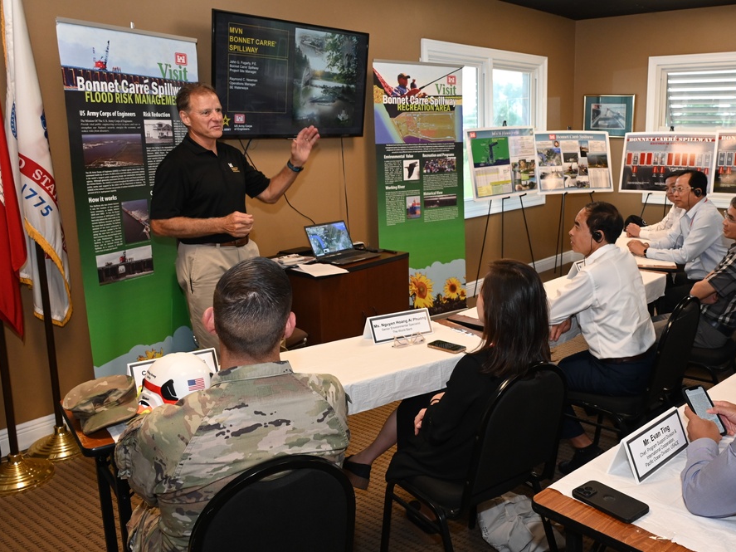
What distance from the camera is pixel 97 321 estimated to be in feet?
10.9

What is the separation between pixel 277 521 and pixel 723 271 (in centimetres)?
307

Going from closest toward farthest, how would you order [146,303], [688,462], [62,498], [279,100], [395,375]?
[688,462], [395,375], [62,498], [146,303], [279,100]

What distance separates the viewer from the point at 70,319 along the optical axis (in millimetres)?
3498

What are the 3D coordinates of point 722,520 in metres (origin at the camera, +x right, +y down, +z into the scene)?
(0.75, 0.52, 1.38)

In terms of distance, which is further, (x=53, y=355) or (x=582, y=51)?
(x=582, y=51)

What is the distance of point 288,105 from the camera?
168 inches

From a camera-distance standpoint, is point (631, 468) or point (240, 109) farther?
point (240, 109)

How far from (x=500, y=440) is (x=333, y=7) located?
12.3ft

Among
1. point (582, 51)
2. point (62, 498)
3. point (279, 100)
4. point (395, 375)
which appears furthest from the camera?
point (582, 51)

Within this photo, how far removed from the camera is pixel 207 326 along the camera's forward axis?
5.18 ft

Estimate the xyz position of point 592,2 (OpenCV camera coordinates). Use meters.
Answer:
(2.21, -2.69, 6.43)

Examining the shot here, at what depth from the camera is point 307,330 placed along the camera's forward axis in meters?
4.19

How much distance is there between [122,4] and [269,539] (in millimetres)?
3213

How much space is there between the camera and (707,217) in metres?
4.32

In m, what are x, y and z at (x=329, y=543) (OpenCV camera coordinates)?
(-0.08, 0.57, 1.40)

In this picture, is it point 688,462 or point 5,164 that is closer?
point 688,462

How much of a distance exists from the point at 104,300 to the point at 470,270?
3879mm

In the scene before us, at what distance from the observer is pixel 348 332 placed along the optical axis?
4.29 m

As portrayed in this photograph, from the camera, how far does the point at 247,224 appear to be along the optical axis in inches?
121

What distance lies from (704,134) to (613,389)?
4.41m

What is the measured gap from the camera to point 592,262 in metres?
2.74

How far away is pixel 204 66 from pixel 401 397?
2616 millimetres
